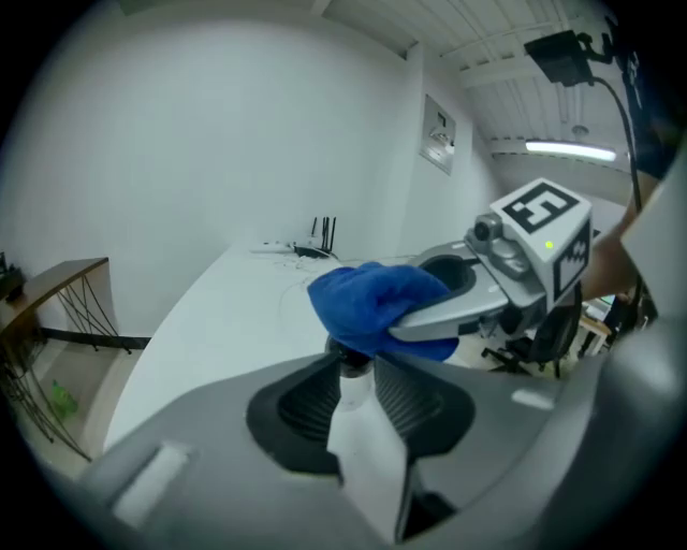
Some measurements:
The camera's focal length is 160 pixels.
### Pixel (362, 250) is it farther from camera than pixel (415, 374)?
yep

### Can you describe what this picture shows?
A fisheye view of a white-walled room shows grey grippers in the foreground, one of them holding a blue cloth near a white table.

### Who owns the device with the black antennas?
The photo can't tell me who owns it.

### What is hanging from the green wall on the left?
The wall is white, and nothing hangs there.

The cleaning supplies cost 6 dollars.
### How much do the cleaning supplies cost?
The cleaning supplies cost 6 dollars.

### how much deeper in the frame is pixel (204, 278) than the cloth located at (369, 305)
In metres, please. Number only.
0.335

